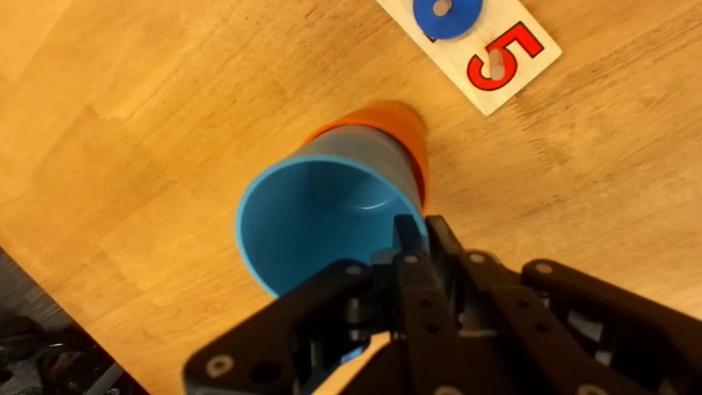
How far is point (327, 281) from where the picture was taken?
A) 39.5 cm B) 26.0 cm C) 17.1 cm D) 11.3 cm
D
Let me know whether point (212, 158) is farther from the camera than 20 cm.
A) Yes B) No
A
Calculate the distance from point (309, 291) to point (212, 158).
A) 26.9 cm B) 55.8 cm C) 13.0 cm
A
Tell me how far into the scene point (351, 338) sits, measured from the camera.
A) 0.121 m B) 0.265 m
A
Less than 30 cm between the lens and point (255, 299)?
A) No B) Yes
A
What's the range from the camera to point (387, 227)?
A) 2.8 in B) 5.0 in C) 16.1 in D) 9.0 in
D
